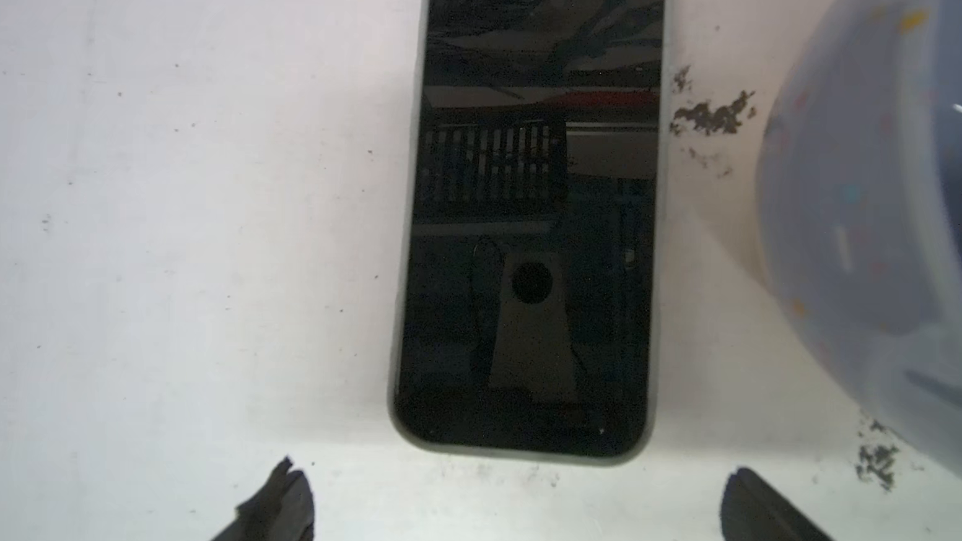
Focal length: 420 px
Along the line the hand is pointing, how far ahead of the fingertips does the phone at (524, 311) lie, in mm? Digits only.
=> 39
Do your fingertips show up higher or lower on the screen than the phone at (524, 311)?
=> Lower.
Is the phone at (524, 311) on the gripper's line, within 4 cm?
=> Yes.
